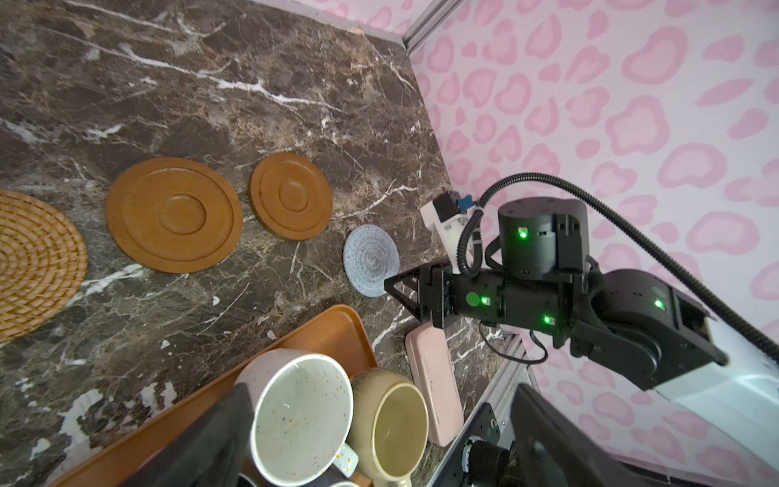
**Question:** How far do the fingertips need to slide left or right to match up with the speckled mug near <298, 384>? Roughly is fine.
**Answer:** Left 9 centimetres

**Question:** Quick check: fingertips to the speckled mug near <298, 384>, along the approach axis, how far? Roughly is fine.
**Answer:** 14 centimetres

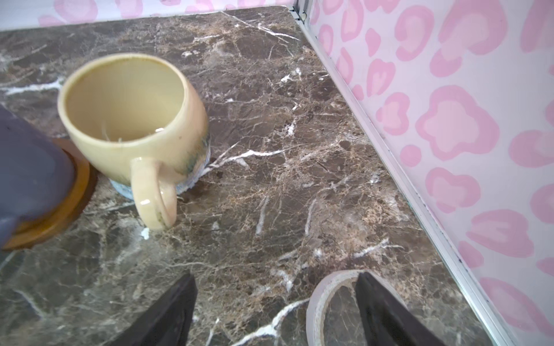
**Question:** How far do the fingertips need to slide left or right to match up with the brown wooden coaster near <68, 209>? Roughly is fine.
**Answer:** Left 20 centimetres

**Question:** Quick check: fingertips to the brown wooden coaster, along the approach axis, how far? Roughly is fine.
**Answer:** 9 centimetres

